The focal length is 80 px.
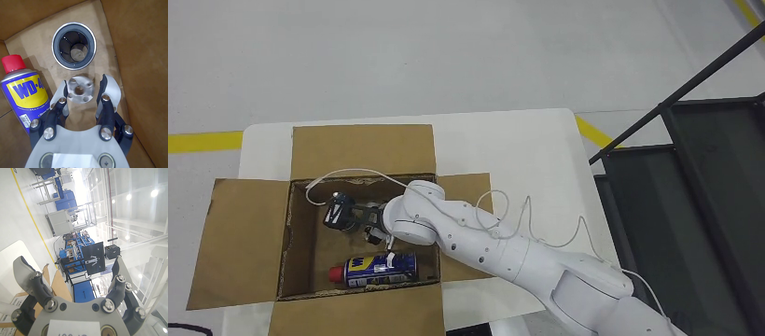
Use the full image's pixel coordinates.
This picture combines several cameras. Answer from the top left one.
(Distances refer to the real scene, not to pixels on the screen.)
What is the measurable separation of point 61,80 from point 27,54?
92 mm

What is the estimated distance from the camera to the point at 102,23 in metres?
0.13

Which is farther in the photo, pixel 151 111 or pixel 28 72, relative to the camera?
pixel 28 72

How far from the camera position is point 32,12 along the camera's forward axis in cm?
10.8

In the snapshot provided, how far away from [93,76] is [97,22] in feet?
0.33

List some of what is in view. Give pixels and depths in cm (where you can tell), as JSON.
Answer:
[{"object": "small round metal flange", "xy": [80, 91]}, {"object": "black open-ended cylinder", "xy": [74, 46], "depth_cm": 14.5}]

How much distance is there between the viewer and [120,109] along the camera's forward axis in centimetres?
18.0

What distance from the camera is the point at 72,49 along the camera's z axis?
5.78 inches

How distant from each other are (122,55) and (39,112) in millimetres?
167

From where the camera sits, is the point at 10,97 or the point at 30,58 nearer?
the point at 10,97

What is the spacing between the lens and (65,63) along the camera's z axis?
0.09 m

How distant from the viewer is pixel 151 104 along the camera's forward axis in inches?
3.50

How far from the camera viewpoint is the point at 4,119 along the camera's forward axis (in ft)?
0.39

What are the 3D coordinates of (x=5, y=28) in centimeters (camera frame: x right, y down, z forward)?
(-14.1, -10.0, 11.4)

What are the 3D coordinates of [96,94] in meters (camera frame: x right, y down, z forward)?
(0.025, 0.023, 0.171)

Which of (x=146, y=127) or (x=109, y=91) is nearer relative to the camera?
(x=109, y=91)

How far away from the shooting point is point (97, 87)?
16.7cm

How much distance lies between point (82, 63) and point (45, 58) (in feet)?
0.35
